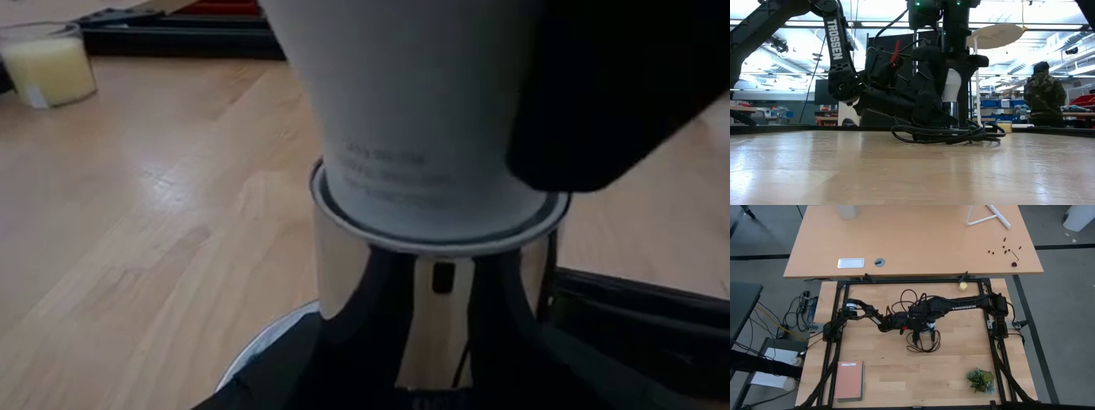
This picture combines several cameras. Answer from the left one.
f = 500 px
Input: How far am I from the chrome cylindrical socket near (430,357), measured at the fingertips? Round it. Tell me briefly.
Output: 3 centimeters.
